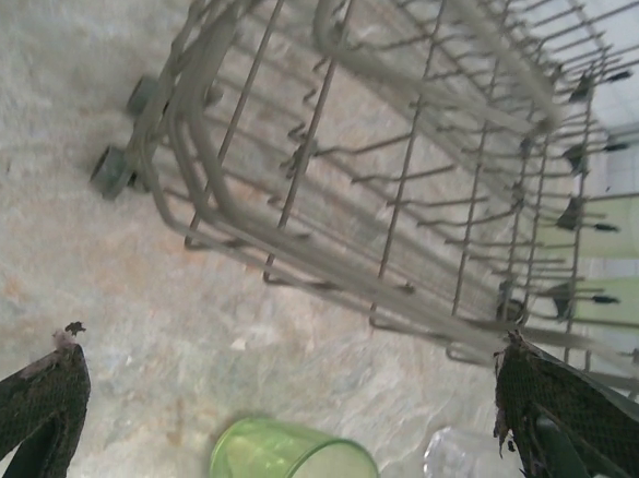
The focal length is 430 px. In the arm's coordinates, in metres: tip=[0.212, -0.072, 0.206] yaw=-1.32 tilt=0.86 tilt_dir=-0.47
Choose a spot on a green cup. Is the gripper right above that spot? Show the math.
Green cup: pixel (259, 447)
Going straight down, the gripper lands at: (89, 308)
Offset right in the image ≈ 0.090 m
Offset up in the image ≈ -0.085 m
Image right, in the arm's axes = (cos(yaw), sin(yaw)) = (cos(-1.32), sin(-1.32)) = (0.248, -0.969)
Image up, in the arm's axes = (-sin(yaw), cos(yaw)) = (0.969, 0.248)
Move = offset right × image right + offset up × image up = 0.090 × (0.248, -0.969) + (-0.085) × (0.969, 0.248) = (-0.060, -0.108) m
Target = tip + move = (0.212, -0.072) + (-0.060, -0.108) = (0.152, -0.180) m
Length of the move = √((-0.060)² + (-0.108)²) = 0.124 m
Lined up (within 0.02 m)? 0.124 ≥ 0.02, so no
